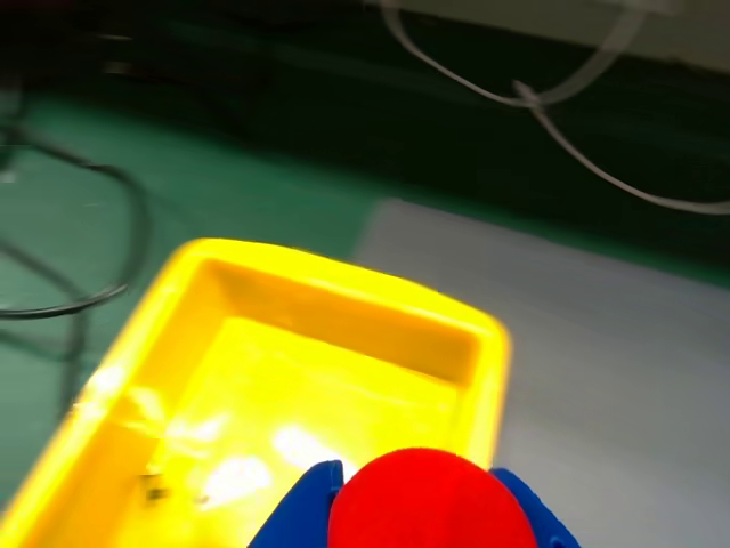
Q: Tell me how far into the scene the spot at pixel (629, 192) sits, measured from the camera.
A: 75.4 centimetres B: 39.7 centimetres C: 20.9 centimetres
A: C
Q: Depth to the spot at pixel (241, 346), please.
A: 4.6 centimetres B: 17.0 centimetres C: 8.9 centimetres
A: B
Q: Distance from the spot at pixel (623, 227) to the spot at pixel (629, 192)? I need it in centimeters.
A: 2.4 centimetres
Q: Find how much deeper the spot at pixel (623, 227) is than the spot at pixel (207, 386) in this image.
A: 15.5 centimetres B: 7.5 centimetres C: 3.6 centimetres
A: C
Q: For this image, is the spot at pixel (213, 388) less than 7 centimetres away from the camera?
A: No B: Yes
A: A
Q: What is the distance between the camera and the spot at pixel (171, 287)?
A: 7.6 centimetres B: 27.1 centimetres C: 51.3 centimetres D: 14.3 centimetres
A: D
Q: How far off is the spot at pixel (671, 193) from whoever took this picture?
A: 4.3 centimetres B: 20.7 centimetres C: 2.0 centimetres D: 9.4 centimetres
A: B
